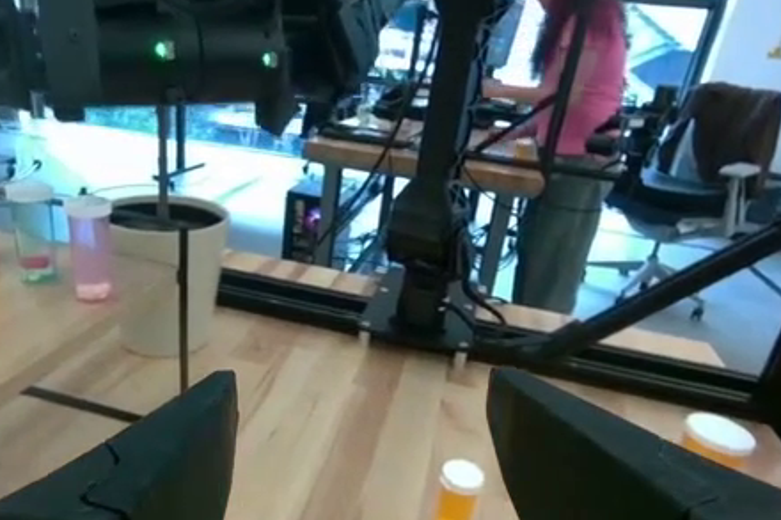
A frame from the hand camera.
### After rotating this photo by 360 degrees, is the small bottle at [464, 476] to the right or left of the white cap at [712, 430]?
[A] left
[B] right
A

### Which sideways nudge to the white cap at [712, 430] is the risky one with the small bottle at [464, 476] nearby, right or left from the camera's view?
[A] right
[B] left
B

